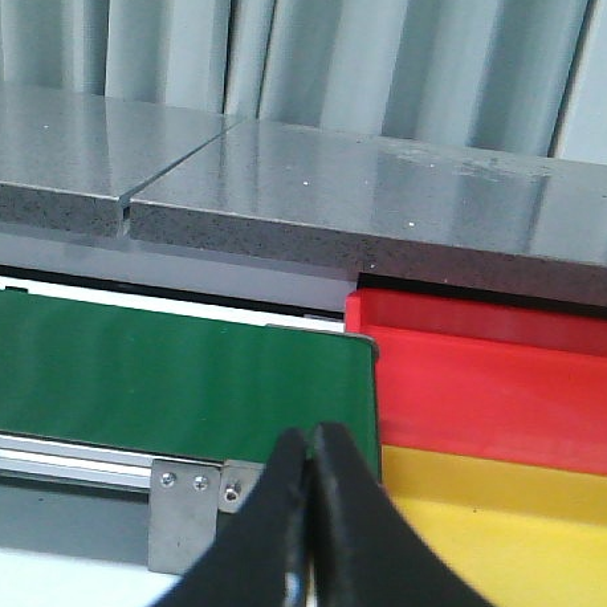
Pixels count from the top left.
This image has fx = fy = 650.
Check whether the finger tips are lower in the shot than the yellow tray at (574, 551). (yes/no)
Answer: No.
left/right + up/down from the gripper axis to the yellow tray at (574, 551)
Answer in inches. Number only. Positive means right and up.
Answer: (+5.8, -7.8)
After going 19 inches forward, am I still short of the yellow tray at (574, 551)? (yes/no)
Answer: No.
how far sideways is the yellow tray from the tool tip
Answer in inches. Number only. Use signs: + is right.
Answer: +5.8
